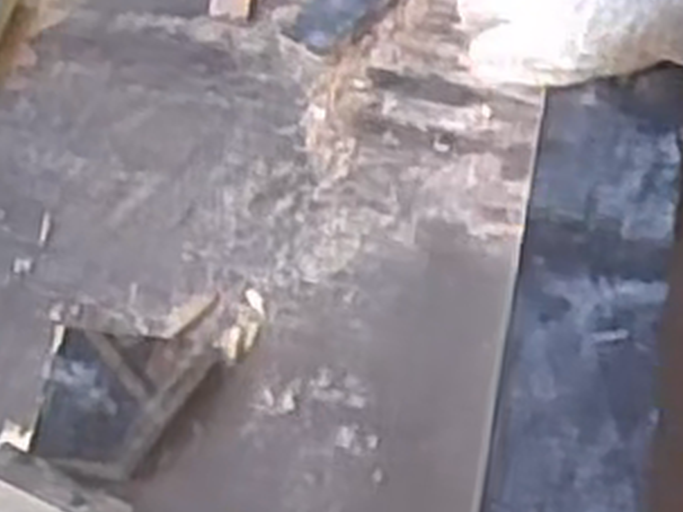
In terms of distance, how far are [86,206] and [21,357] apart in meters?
0.066

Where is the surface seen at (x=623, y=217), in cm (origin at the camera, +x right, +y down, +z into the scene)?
(8.7, -1.2, 47.3)

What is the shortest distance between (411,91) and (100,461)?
180 millimetres

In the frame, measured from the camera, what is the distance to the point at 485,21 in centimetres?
51.3

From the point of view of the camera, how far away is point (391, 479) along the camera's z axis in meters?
0.494

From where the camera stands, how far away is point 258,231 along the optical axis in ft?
1.769

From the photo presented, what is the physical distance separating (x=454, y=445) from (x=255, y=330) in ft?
0.255

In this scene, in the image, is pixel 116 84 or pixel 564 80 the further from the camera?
pixel 116 84

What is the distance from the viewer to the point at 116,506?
18.68 inches

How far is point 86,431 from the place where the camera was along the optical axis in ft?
1.622

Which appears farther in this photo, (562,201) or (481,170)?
(481,170)

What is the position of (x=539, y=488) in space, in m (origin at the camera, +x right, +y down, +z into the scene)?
(0.056, 0.065, 0.433)

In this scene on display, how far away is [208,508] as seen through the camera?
0.489 meters

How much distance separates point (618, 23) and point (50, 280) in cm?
21.2

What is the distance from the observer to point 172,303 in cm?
52.3

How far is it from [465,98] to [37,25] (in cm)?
16.9

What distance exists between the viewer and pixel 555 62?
18.99 inches

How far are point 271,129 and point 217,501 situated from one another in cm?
14.3

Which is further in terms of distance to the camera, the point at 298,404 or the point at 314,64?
the point at 314,64

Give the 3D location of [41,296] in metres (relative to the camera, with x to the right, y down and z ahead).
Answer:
(-0.103, 0.014, 0.527)

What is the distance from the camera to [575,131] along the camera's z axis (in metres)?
0.488
